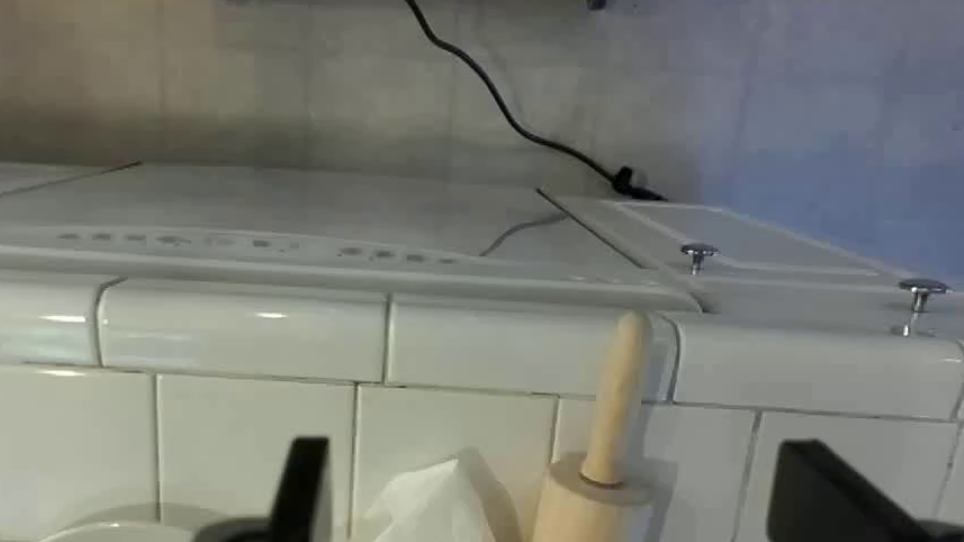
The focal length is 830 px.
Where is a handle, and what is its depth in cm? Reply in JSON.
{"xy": [620, 377], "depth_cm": 42.2}
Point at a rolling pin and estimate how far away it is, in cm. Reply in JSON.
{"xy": [591, 523], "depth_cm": 43.1}
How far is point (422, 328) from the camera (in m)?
0.446
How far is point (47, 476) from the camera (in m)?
0.475
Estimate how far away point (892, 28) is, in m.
1.274
